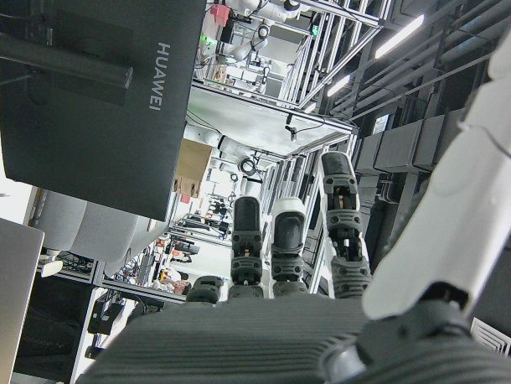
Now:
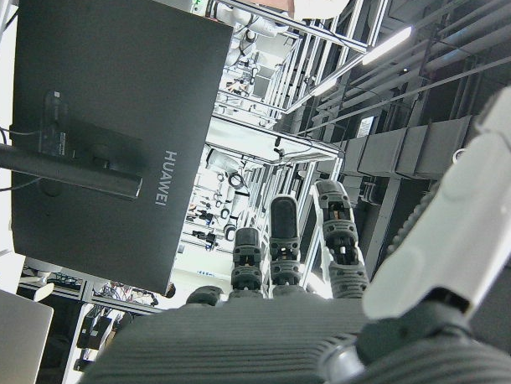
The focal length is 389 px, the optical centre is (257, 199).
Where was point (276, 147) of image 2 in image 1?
[288, 124]
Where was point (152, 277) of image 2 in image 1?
[149, 200]
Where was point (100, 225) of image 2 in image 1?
[92, 138]
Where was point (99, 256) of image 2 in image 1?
[92, 177]
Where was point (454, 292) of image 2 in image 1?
on the gripper
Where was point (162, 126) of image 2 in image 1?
[154, 13]
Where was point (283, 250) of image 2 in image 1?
moved
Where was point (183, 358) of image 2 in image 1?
on the gripper
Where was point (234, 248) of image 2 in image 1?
moved
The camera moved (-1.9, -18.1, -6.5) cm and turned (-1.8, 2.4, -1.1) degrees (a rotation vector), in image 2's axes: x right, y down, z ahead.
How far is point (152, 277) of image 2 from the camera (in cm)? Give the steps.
In image 1: (149, 200)
Lens distortion: small
Corrected for the turn = (149, 200) rotated by (1.8, -2.4, 1.1) degrees = (131, 185)
Shift in y = 185 - 277 = -92 px
Pixels from centre = 185 - 199 = -14 px
Depth = (focal length × move down - pixels from centre × move ahead) / shift = (389 × (-18.1) - (-14) × (-6.5)) / (-92) = (-7040.9 - 91) / (-92) = -7131.9 / (-92) = 77.5 cm
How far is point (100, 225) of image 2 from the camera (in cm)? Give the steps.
In image 1: (92, 138)
Lens distortion: small
Corrected for the turn = (92, 138) rotated by (1.8, -2.4, 1.1) degrees = (73, 121)
Shift in y = 121 - 225 = -104 px
Pixels from centre = 121 - 199 = -78 px
Depth = (focal length × move down - pixels from centre × move ahead) / shift = (389 × (-18.1) - (-78) × (-6.5)) / (-104) = (-7040.9 - 507) / (-104) = -7547.9 / (-104) = 72.6 cm
